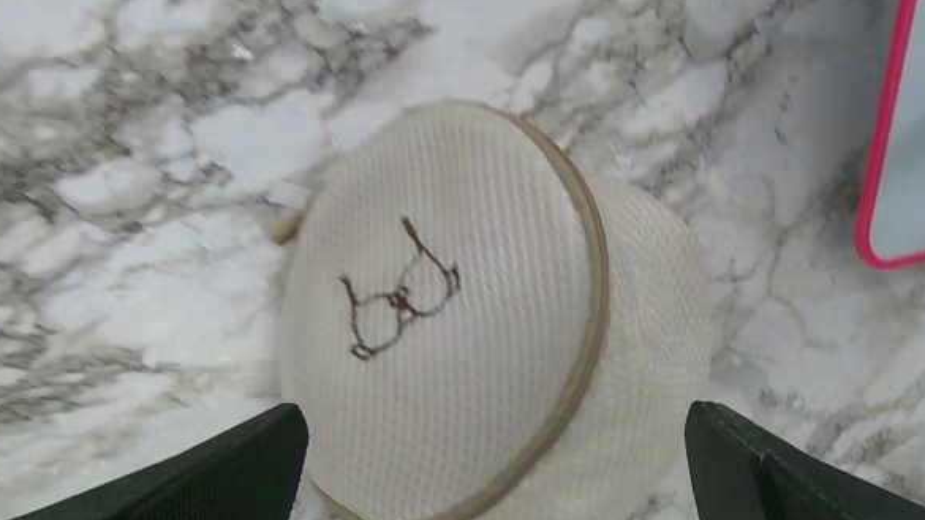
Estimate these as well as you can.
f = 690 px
To center on the small dark drawing near [402, 299], the arm must translate left.
In this image, the depth of the laundry bag near [495, 331] is roughly 0.230 m.
For the fingertips to be even with the small dark drawing near [402, 299], the arm must advance 0.089 m.
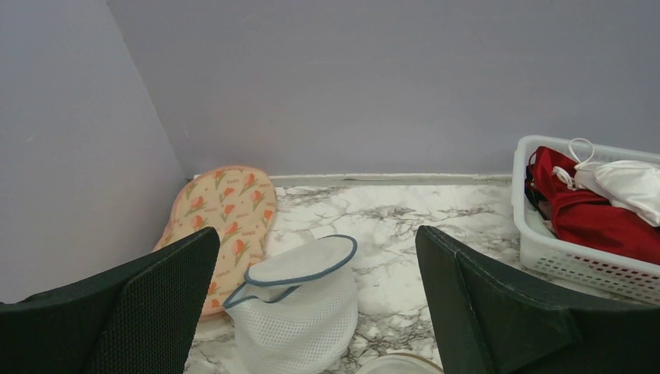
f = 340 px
To center on the laundry bag near [292, 307], the arm must translate left.
In this image, the depth of the laundry bag near [292, 307] is roughly 0.418 m.
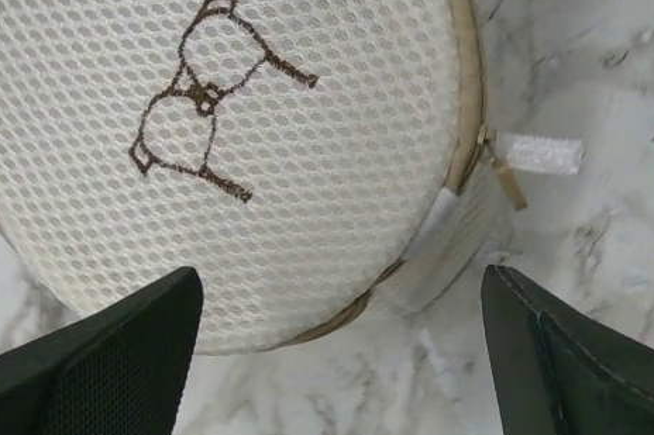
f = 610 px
To center on the small dark drawing near [217, 27], the arm must translate left.
In this image, the depth of the laundry bag near [217, 83] is roughly 0.172 m.
